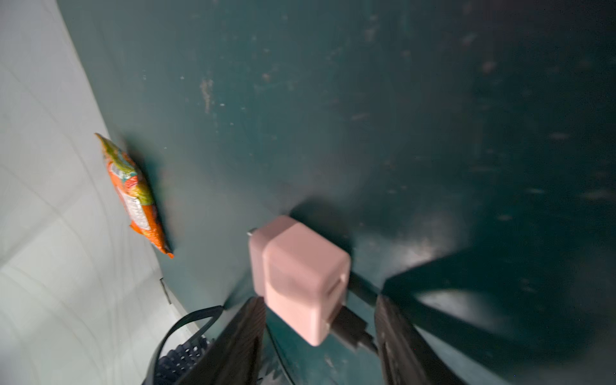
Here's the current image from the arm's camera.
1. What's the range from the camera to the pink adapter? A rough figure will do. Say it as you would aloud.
nine centimetres
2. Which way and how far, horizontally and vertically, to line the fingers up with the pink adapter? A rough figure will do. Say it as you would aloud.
left one centimetre / up two centimetres
